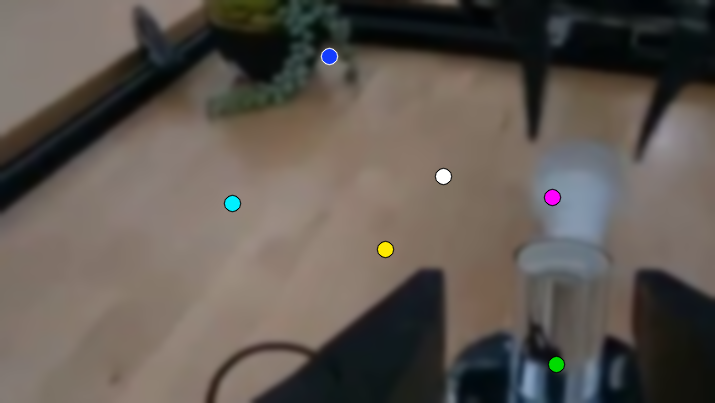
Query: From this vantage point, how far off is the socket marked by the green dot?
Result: 10.5 inches
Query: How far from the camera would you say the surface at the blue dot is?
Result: 25.5 inches
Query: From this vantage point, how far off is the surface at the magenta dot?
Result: 17.4 inches
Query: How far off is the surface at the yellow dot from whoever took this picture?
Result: 16.6 inches
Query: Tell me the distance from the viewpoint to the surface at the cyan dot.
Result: 18.6 inches
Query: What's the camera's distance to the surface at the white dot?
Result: 18.8 inches
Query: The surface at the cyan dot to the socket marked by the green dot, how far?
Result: 10.7 inches
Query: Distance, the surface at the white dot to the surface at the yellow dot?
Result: 3.3 inches
